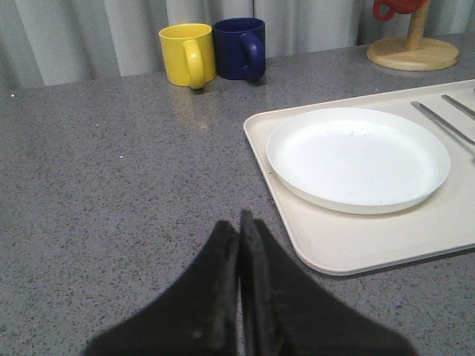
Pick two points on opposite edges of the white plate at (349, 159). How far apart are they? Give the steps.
Real span ~ 18.3 cm
Edges: (266, 149), (447, 172)
Apparent span = sqrt((447 - 266)**2 + (172 - 149)**2) = 182 px
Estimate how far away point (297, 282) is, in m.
0.080
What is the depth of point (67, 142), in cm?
49.1
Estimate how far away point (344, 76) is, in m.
0.613
